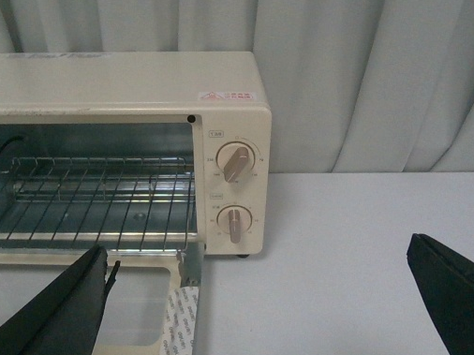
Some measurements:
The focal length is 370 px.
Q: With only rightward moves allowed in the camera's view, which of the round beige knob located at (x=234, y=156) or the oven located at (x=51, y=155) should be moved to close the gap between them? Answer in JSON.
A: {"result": "the oven"}
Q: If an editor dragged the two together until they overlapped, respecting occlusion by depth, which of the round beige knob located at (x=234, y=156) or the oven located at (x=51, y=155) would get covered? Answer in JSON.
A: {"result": "the oven"}
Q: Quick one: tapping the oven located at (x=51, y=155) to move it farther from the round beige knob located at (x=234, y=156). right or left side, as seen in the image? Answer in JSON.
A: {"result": "right"}
